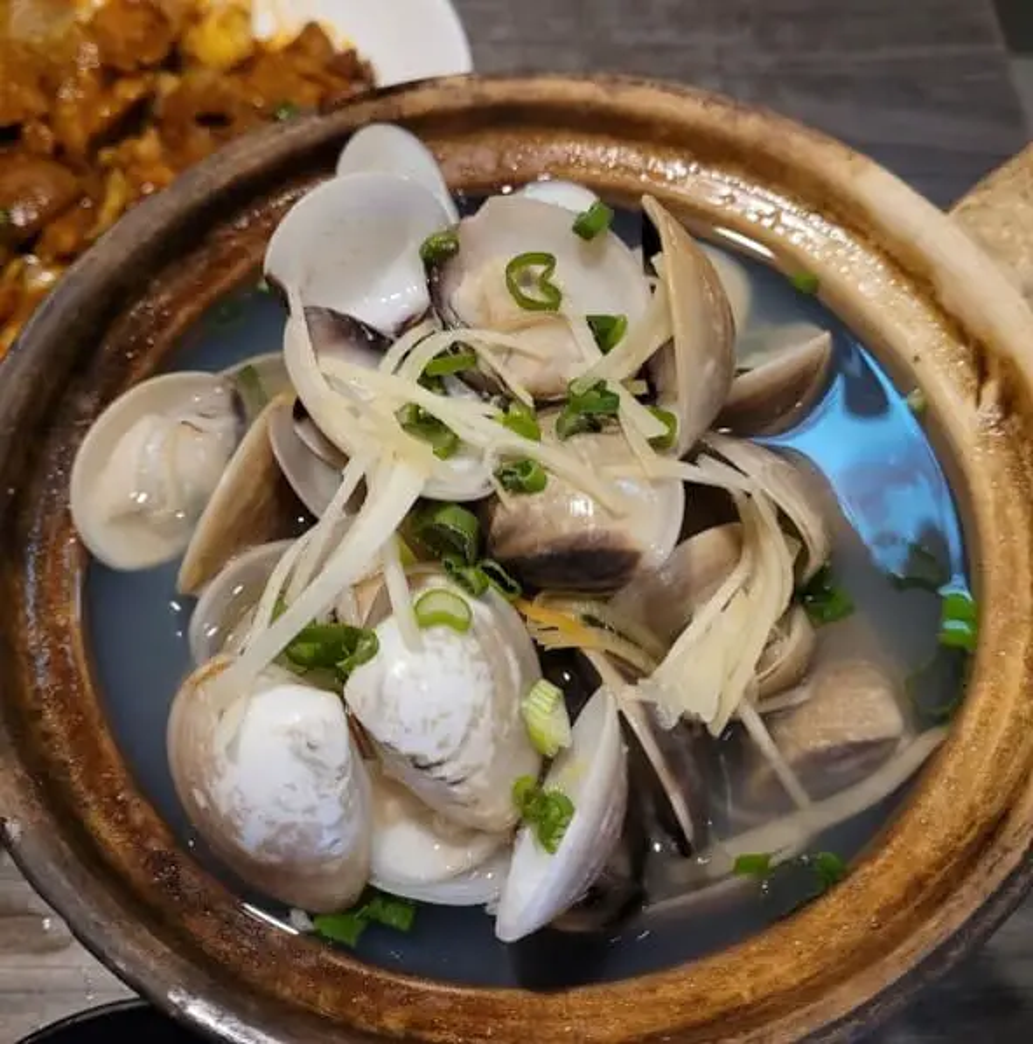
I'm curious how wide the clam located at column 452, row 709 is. About 0.045 meters across.
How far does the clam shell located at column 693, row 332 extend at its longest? It measures roughly 0.047 meters.
